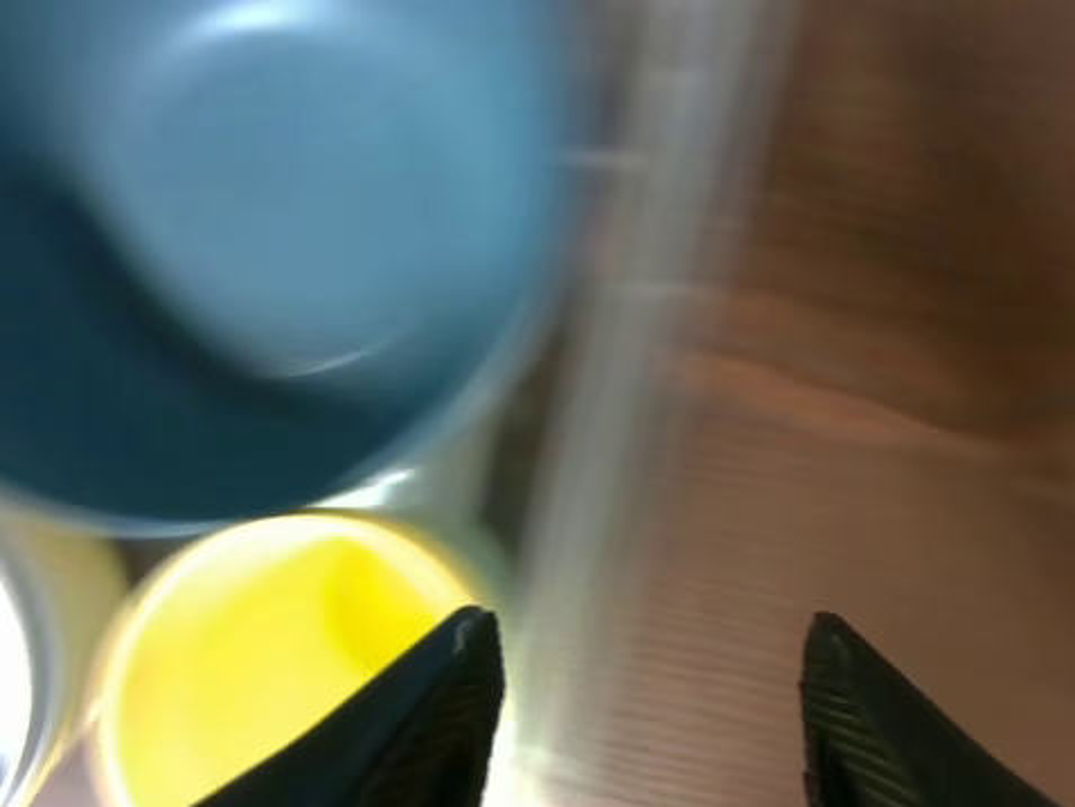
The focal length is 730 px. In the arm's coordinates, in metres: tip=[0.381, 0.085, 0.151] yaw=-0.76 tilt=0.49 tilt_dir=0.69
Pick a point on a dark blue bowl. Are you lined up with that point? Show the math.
Dark blue bowl: at (251, 190)
Where the gripper would land: (615, 530)
Gap right in the image ≈ -0.116 m
Gap up in the image ≈ 0.109 m
Image right, in the arm's axes = (cos(yaw), sin(yaw)) = (cos(-0.76), sin(-0.76)) = (0.725, -0.689)
Image up, in the arm's axes = (-sin(yaw), cos(yaw)) = (0.689, 0.725)
Move = gap right × image right + gap up × image up = -0.116 × (0.725, -0.689) + 0.109 × (0.689, 0.725) = (-0.009, 0.159) m
Goal = tip + move = (0.381, 0.085) + (-0.009, 0.159) = (0.372, 0.244) m
Length of the move = √((-0.009)² + 0.159²) = 0.159 m
Lined up (within 0.02 m)? 0.159 ≥ 0.02, so no
